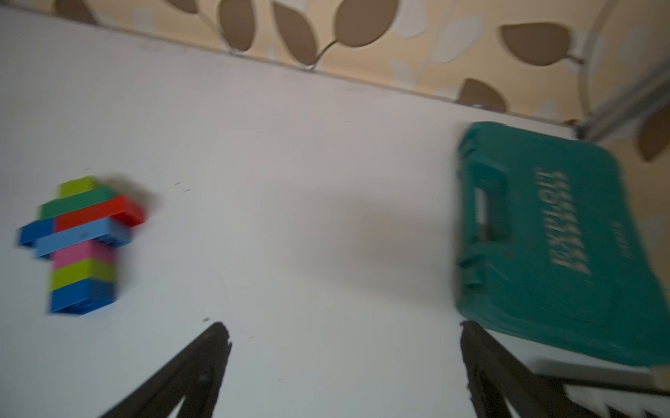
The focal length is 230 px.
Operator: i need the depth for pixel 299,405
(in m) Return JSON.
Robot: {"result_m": 0.223}
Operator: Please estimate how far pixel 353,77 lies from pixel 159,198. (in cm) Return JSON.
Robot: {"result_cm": 35.0}
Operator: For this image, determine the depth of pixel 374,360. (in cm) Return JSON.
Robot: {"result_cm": 24.2}
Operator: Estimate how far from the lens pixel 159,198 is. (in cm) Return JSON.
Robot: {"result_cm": 30.5}
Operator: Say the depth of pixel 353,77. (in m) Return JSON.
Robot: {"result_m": 0.419}
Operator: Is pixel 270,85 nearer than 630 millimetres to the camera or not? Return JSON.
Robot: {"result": true}
